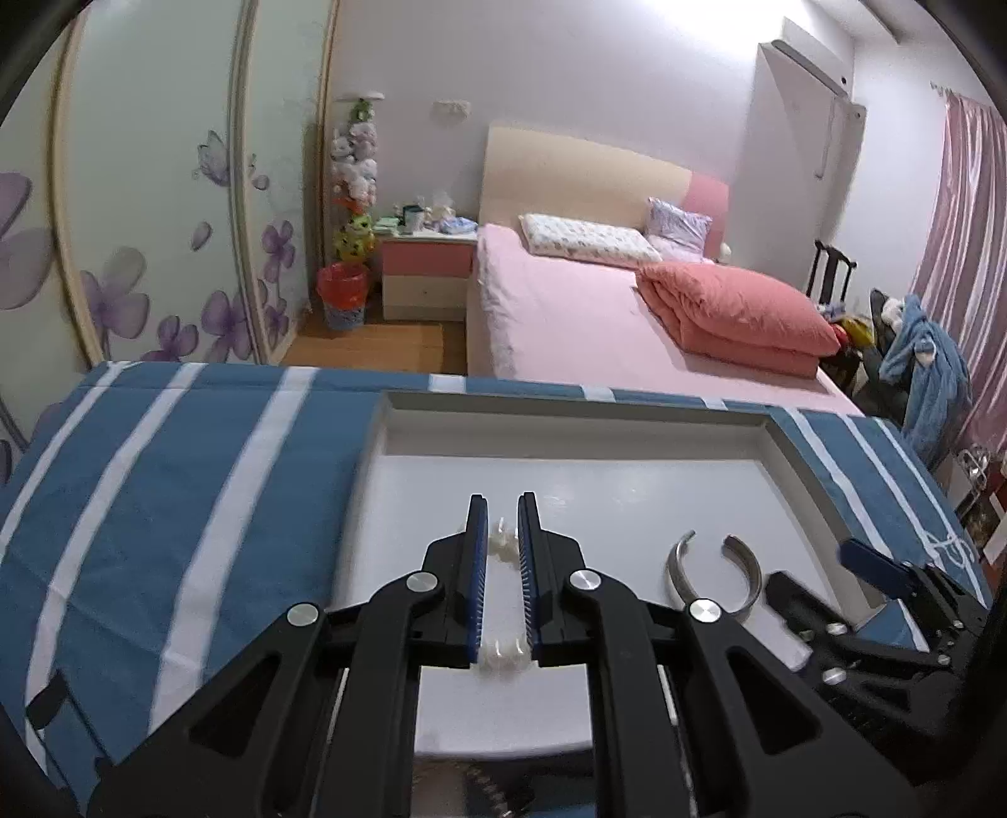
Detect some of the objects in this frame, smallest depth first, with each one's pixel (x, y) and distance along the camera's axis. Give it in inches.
- silver cuff bracelet: [733, 546]; 8.4 in
- white tray: [625, 481]; 10.0 in
- pink folded quilt: [735, 315]; 39.5 in
- bed: [529, 318]; 44.3 in
- white patterned pillow: [545, 235]; 62.3 in
- red trash bin: [342, 287]; 64.7 in
- pink nightstand: [425, 273]; 69.2 in

